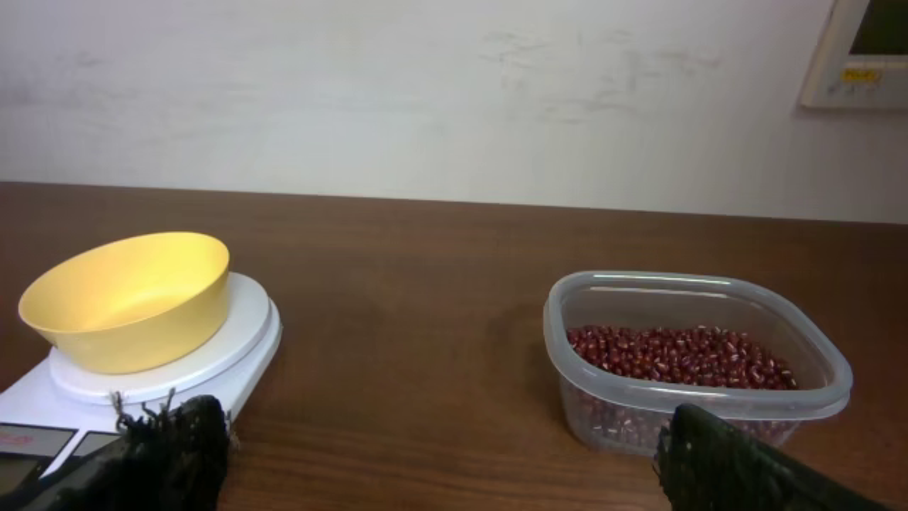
Work out how far left or right the container at <619, 406> is from the claw. (in cm) Answer: Roughly 9.2 cm right for the container at <619, 406>.
Given the gripper's current pointing direction, how far ahead of the fingertips is the scale at <58, 416>? (in cm) Answer: Looks like 13.9 cm.
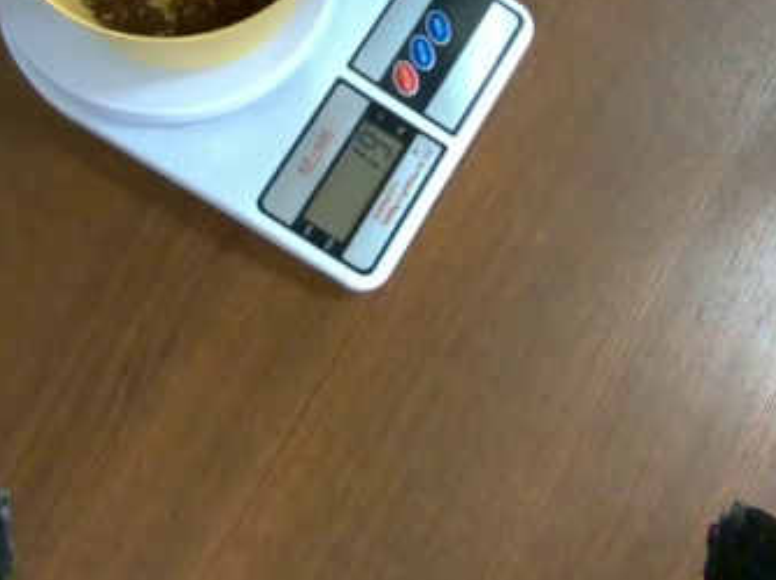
Work out how far left or right the blue TARE button at <440, 26> is from the claw. (in cm) Answer: Roughly 3.1 cm right for the blue TARE button at <440, 26>.
Given the gripper's current pointing direction, how far ahead of the fingertips is the scale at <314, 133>? (in cm) Answer: Looks like 24.1 cm.
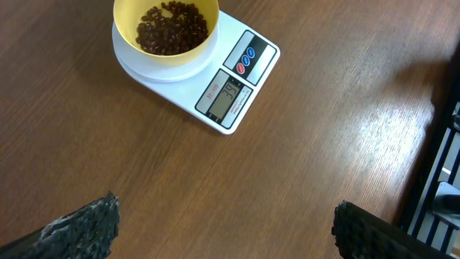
Work out how far left or right the scale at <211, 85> is from the claw. (in cm) Answer: Roughly 2.5 cm left for the scale.
Given the gripper's current pointing direction, how far ahead of the fingertips is the bowl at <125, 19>? (in cm) Answer: Looks like 23.4 cm.
